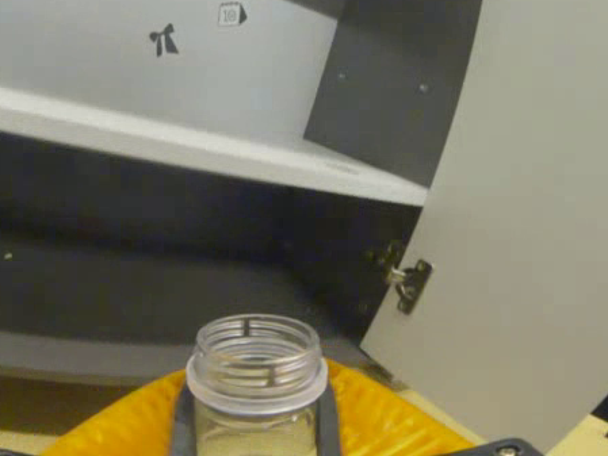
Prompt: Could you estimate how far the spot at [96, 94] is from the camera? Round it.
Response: 18 inches

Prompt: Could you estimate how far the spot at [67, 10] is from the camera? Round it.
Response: 15 inches

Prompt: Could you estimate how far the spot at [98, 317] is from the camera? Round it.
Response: 14 inches

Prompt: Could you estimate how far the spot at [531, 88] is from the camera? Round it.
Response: 12 inches

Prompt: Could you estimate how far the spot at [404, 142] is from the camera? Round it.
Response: 18 inches

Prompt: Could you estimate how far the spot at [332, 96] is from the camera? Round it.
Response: 22 inches

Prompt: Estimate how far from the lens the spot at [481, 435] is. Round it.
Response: 12 inches

